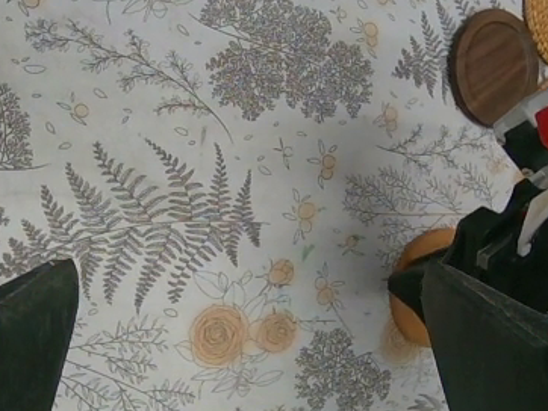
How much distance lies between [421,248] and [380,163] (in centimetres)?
7.1

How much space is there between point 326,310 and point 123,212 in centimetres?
15.6

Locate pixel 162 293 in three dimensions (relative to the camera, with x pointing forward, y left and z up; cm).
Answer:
(35.4, 6.7, -5.3)

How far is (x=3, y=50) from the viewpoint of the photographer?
11.96 inches

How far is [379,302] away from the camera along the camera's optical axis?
0.428m

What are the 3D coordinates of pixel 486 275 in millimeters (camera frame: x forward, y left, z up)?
(302, -107, -35)

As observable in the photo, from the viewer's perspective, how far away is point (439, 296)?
5.49 inches

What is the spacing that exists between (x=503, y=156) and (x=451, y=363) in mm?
379

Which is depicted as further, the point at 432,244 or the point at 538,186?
the point at 432,244

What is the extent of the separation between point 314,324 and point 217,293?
0.249ft

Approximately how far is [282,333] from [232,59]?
17.9 centimetres

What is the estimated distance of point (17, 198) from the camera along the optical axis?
312 mm

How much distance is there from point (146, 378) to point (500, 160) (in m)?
0.314

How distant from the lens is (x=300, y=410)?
40.5 cm

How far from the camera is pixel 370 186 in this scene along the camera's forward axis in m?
0.417

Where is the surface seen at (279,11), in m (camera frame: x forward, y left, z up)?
(0.374, -0.003, 0.123)

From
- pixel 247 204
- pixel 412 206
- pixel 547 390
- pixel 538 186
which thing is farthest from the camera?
pixel 412 206

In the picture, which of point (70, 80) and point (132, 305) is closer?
point (70, 80)

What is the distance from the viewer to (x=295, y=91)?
0.385 metres

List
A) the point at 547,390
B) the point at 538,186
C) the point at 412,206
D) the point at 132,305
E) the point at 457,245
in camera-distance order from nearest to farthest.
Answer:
the point at 547,390
the point at 538,186
the point at 457,245
the point at 132,305
the point at 412,206

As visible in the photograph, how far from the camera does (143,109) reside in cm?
34.0

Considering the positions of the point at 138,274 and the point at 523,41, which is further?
the point at 523,41

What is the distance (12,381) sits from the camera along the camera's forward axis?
0.109 metres
